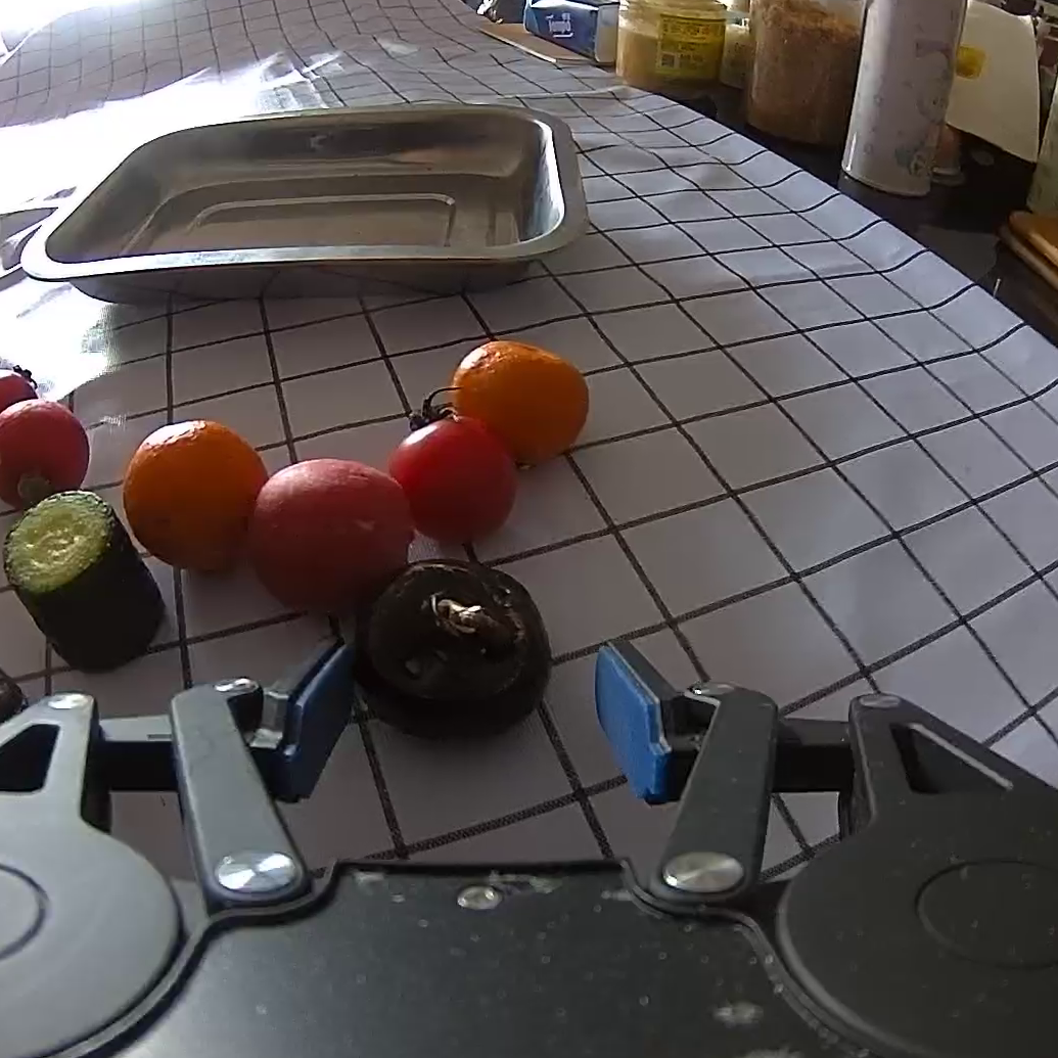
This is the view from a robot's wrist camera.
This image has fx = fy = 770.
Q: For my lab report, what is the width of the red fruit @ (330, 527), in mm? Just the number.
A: 39
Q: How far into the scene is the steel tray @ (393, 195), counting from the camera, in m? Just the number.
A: 0.380
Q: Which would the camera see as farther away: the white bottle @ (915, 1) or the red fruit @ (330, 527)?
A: white bottle
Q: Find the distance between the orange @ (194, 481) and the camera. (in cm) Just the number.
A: 18.3
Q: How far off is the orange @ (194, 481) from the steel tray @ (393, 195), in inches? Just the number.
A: 9.7
